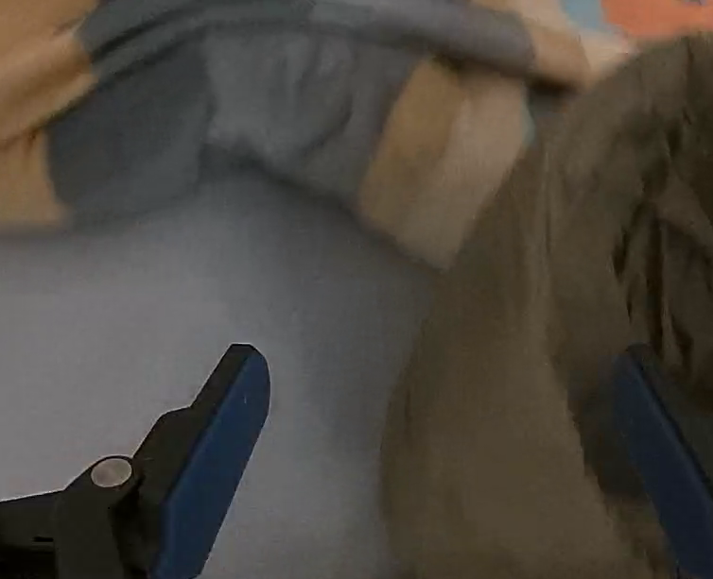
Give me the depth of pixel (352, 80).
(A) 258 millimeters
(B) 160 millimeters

(A) 258 millimeters

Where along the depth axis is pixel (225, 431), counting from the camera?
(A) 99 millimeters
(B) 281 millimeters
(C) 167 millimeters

(A) 99 millimeters

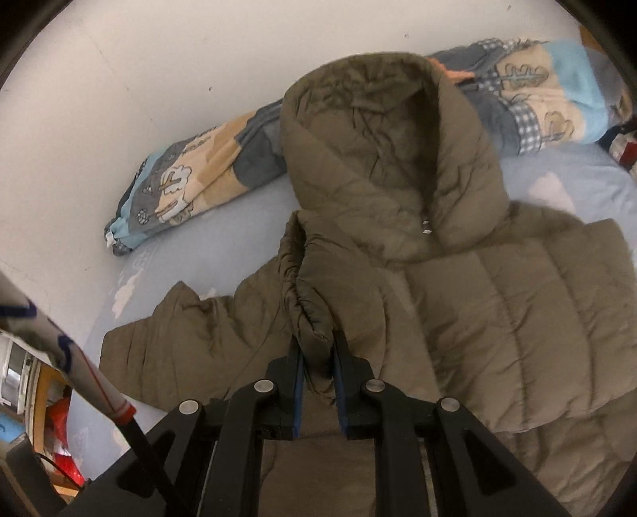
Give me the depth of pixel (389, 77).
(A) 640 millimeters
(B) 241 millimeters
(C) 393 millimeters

(B) 241 millimeters

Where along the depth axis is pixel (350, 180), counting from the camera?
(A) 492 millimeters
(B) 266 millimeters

(B) 266 millimeters

